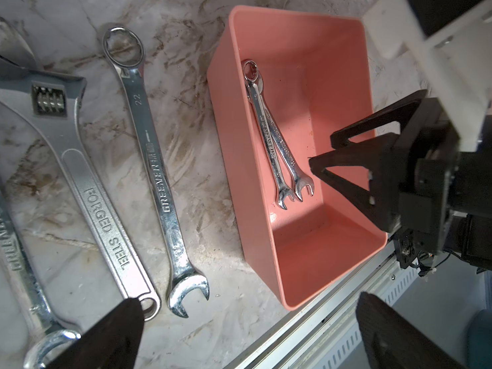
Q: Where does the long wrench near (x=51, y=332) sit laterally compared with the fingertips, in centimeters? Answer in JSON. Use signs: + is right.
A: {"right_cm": -16.1}
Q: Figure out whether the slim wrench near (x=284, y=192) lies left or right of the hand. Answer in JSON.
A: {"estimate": "right"}
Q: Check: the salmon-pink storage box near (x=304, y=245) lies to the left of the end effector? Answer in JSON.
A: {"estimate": false}
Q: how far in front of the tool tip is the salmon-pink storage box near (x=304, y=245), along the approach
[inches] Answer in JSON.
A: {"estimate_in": 6.3}
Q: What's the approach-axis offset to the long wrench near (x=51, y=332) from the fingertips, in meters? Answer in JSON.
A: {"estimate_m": 0.046}
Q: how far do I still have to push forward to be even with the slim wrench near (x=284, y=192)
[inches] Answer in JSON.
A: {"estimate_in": 7.0}
